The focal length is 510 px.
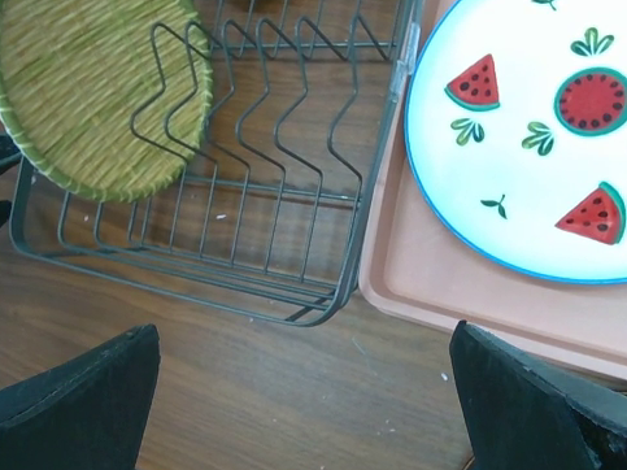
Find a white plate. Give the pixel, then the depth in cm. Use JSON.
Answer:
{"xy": [570, 108], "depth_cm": 30.4}

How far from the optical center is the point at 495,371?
11.3 cm

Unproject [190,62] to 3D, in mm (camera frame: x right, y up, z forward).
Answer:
(-97, 134, 407)

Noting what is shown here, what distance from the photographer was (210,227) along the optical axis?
0.42 metres

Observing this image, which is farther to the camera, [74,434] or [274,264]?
[274,264]

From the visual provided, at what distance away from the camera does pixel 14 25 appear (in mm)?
299

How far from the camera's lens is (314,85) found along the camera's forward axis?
1.326 ft

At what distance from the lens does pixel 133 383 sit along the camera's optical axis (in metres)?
0.12

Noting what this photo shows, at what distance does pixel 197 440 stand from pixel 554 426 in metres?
0.37

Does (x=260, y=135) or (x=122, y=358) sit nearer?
(x=122, y=358)

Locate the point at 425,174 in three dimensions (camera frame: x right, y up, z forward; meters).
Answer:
(0.070, 0.037, 0.323)

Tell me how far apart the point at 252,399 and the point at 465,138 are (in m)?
0.24

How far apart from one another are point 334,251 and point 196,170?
14.4 cm

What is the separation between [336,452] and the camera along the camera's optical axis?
0.35 m

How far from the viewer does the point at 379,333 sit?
0.35 m

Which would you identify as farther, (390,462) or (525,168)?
(390,462)

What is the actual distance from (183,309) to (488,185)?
0.26 metres

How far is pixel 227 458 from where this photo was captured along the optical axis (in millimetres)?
387
